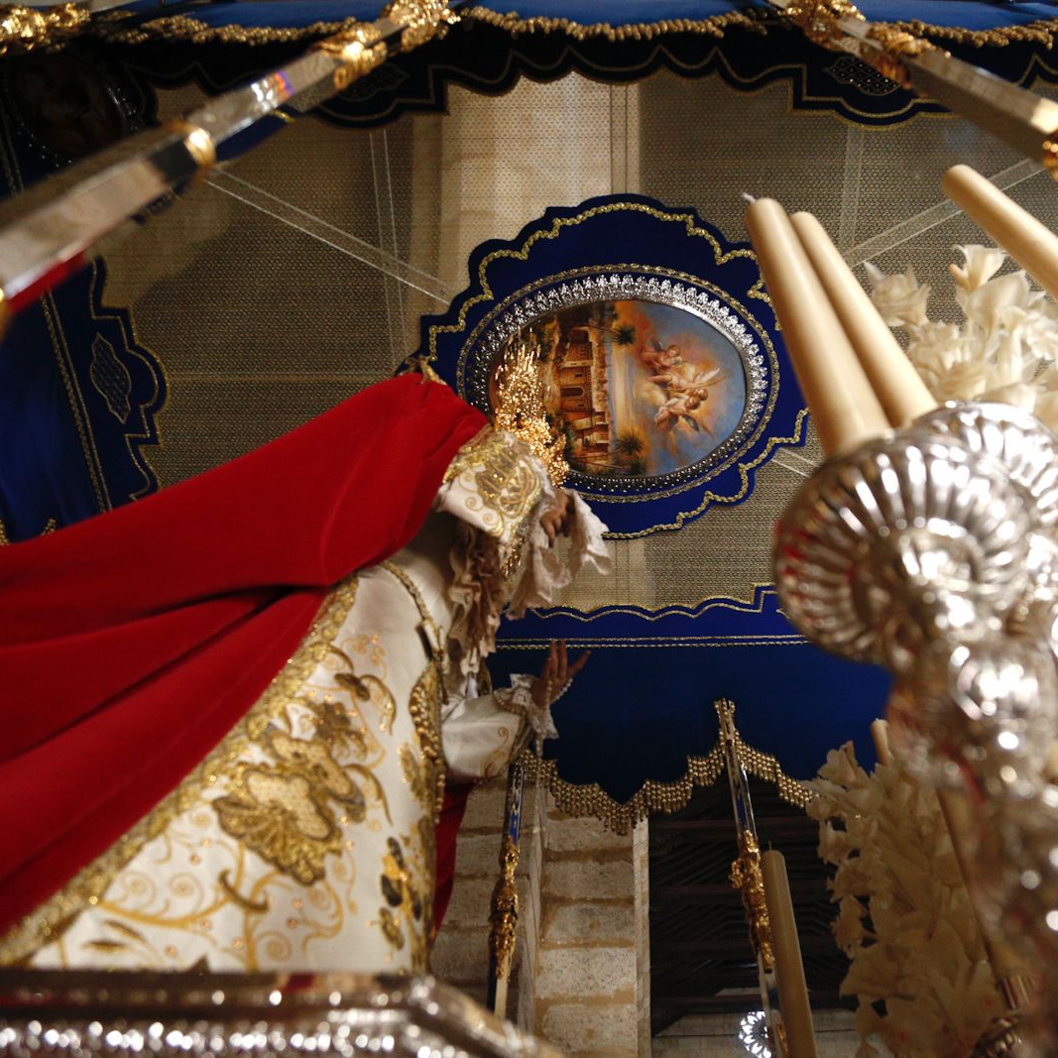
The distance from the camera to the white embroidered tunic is 5.6 ft.
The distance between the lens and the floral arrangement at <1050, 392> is 5.1 ft.
